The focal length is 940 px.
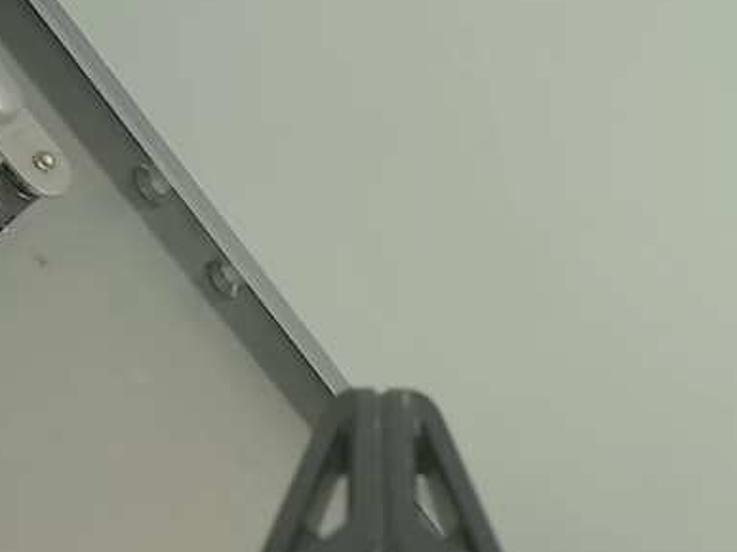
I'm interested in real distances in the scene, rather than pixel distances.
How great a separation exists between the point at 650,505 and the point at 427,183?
12.76 inches

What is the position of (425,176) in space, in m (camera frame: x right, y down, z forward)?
(0.039, -0.066, 0.647)

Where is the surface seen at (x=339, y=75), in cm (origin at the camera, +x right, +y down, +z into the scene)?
(-1.8, -12.8, 62.3)

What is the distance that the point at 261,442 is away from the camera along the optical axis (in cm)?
75.1

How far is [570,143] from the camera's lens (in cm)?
61.0

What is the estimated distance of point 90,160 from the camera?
72.1 cm

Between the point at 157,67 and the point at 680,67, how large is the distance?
1.108ft

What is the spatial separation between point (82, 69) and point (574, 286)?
37.4 cm

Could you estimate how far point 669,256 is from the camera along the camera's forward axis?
636 mm

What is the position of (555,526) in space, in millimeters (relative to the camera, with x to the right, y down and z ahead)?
(158, 213, 778)

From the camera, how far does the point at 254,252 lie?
2.335 ft

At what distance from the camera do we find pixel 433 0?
0.586 meters

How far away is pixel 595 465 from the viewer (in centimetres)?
73.7

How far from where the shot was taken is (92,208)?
70.2cm

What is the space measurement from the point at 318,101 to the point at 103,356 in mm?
229

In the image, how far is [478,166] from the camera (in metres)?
0.633
